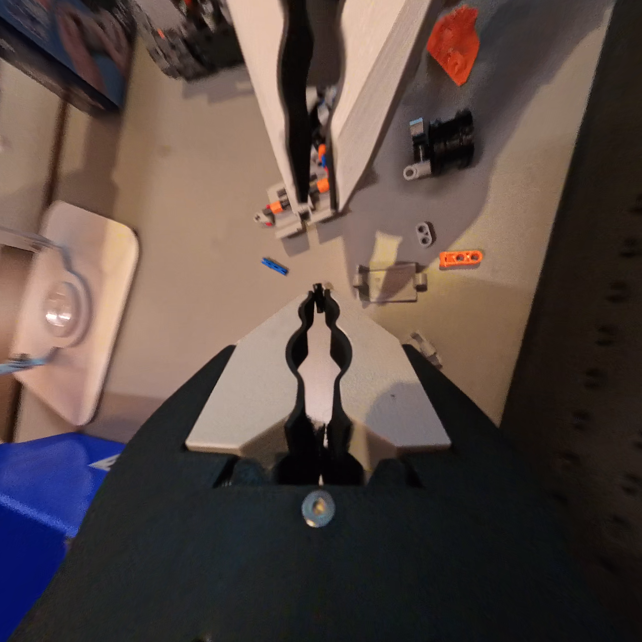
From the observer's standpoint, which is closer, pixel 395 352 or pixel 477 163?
pixel 395 352

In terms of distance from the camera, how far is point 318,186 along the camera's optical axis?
0.193 meters

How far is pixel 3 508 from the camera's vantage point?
255 millimetres

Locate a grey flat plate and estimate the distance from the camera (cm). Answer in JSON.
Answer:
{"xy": [389, 283], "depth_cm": 18.5}

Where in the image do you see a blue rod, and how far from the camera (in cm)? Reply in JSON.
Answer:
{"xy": [274, 266], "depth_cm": 21.5}

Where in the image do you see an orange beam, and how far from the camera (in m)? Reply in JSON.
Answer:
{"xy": [460, 258], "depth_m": 0.172}

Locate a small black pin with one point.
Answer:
[317, 293]

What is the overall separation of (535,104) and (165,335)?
328 mm

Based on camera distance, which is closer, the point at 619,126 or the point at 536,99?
the point at 619,126

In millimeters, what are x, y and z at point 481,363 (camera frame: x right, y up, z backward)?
(99, -27, -166)

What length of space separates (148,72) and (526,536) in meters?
0.428

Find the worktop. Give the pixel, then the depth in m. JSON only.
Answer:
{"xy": [194, 278], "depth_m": 0.249}

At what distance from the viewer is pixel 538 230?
0.519 feet

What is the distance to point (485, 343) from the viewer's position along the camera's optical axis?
16.6cm

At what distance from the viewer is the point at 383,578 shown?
0.041 meters

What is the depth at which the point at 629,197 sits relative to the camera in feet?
0.425

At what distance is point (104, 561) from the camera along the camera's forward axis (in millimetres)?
46

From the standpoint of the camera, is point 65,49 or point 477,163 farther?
point 65,49

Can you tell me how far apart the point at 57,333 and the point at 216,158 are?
26.1 centimetres

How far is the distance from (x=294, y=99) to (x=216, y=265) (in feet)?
0.565

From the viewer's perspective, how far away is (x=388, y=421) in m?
0.069

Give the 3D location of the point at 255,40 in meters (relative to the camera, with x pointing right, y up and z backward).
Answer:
(-0.020, 0.088, -0.084)

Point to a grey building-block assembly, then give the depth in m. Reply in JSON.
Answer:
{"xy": [290, 217], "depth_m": 0.212}
